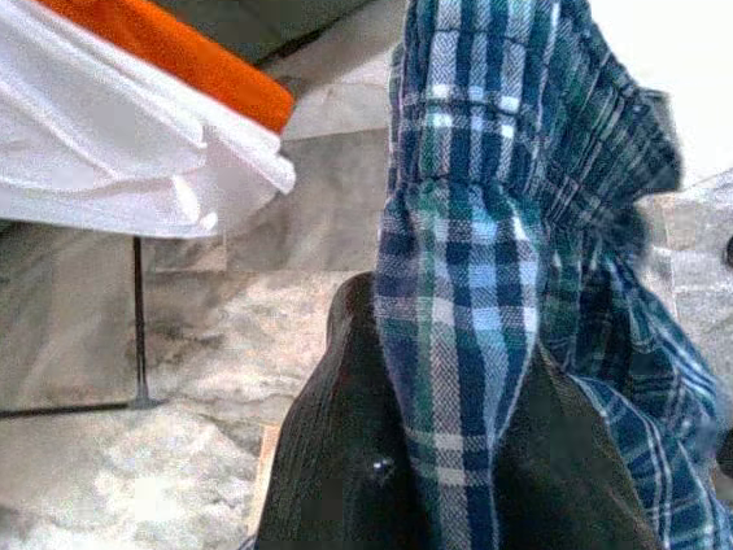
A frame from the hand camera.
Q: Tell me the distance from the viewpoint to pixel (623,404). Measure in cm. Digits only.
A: 12
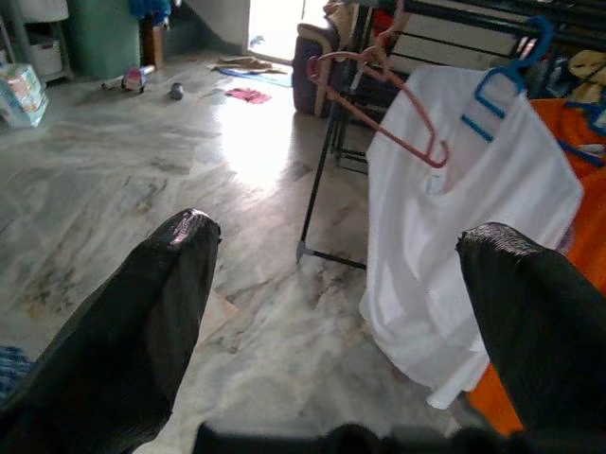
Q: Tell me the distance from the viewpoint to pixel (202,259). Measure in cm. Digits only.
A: 9
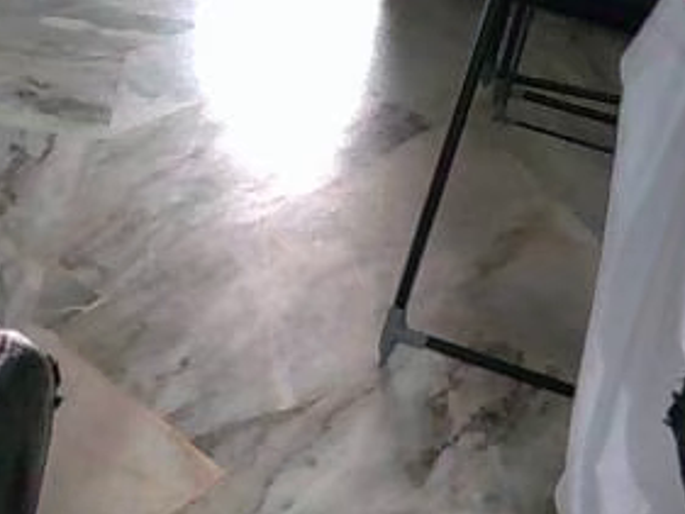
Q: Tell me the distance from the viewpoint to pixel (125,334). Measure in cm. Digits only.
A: 110
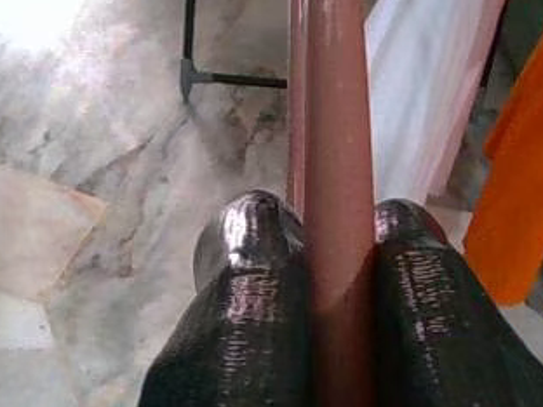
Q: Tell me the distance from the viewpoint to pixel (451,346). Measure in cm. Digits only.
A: 6
